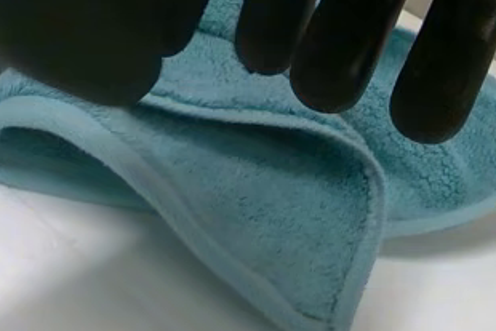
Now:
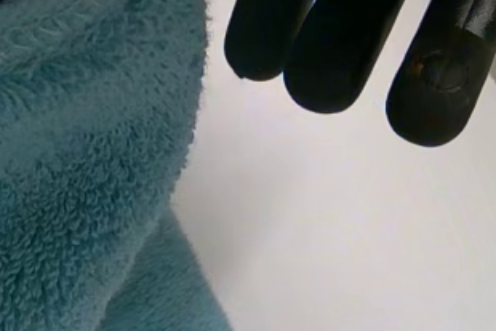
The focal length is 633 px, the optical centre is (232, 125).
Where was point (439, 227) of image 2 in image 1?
out of view
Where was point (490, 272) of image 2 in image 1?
out of view
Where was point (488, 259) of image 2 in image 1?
out of view
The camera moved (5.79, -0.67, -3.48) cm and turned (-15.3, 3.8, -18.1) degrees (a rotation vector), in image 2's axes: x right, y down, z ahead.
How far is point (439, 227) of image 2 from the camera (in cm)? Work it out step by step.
Match in image 1: out of view, so can't triangulate
Depth: about 46.3 cm
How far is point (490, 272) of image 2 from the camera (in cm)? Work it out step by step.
Match in image 1: out of view, so can't triangulate
Depth: about 47.3 cm
